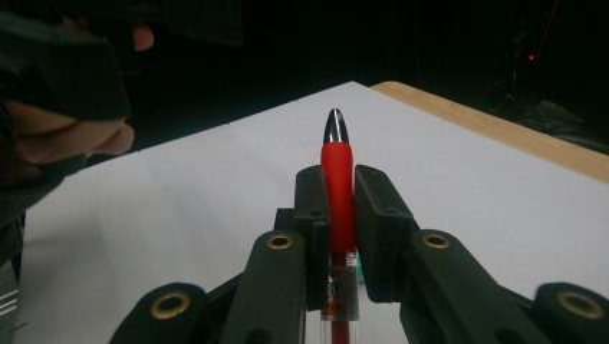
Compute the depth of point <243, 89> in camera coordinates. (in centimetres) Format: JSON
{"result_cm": 117}
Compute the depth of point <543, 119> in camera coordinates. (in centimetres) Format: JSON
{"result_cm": 179}
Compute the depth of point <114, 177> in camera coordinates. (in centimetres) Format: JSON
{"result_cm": 37}
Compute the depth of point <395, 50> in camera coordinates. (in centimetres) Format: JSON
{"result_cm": 137}
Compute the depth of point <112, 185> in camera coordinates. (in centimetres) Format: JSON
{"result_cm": 35}
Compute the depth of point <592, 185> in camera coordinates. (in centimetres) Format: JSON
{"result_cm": 32}
